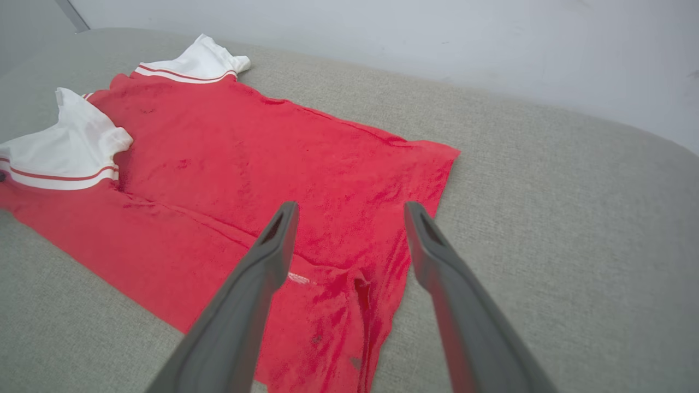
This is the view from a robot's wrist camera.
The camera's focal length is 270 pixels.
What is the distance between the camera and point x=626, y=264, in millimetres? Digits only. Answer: 206
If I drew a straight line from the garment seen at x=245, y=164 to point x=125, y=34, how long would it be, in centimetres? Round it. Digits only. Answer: 49
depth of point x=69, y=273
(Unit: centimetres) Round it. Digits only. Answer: 22
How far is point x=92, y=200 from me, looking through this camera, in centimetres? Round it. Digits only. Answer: 25
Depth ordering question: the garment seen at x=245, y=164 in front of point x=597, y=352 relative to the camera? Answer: No.
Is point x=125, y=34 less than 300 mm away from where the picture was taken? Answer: No.
